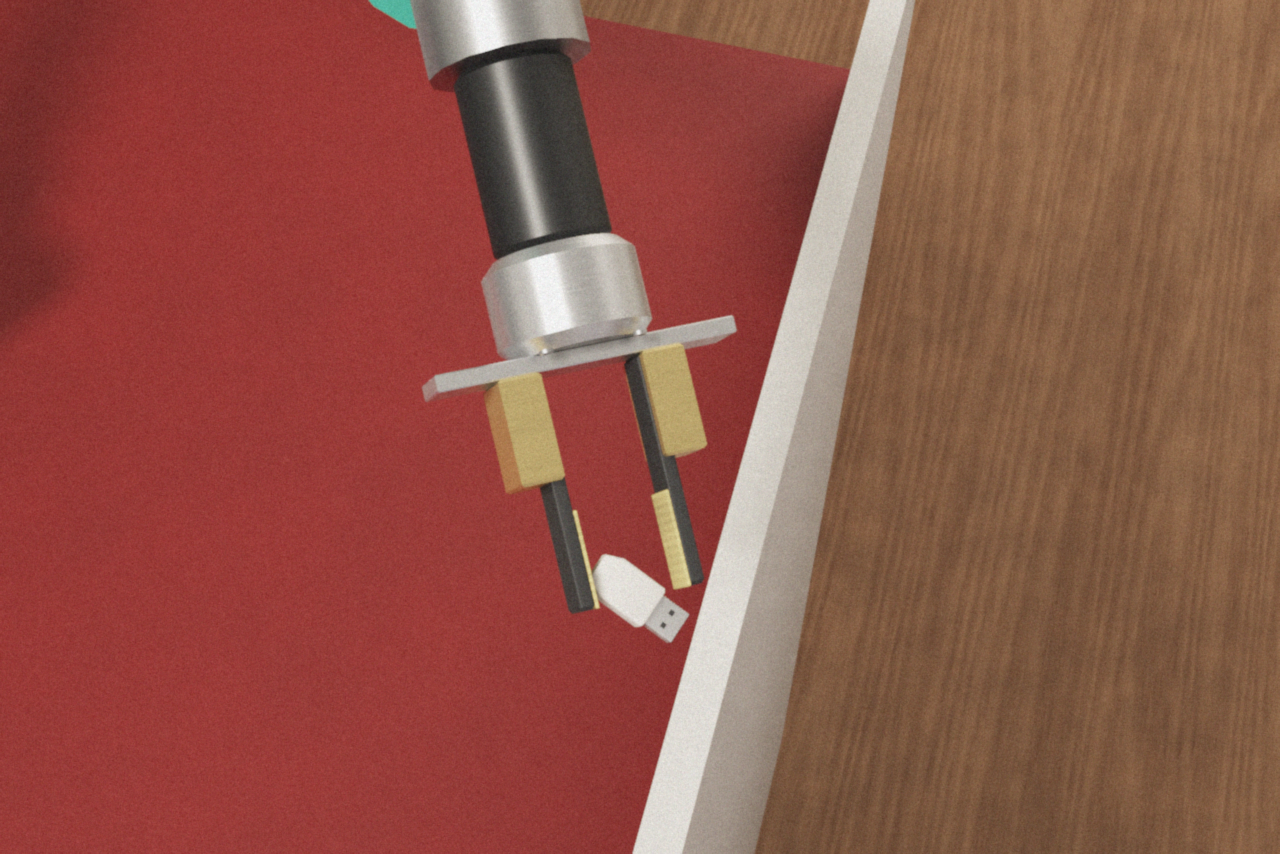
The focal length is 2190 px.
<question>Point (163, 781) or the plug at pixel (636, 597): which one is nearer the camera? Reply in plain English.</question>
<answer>Between point (163, 781) and the plug at pixel (636, 597), the lens is nearest to the plug at pixel (636, 597).</answer>
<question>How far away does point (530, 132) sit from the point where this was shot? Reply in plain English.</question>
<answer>From the lens, point (530, 132) is about 29.6 inches away.</answer>
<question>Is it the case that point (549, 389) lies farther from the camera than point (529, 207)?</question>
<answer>Yes</answer>
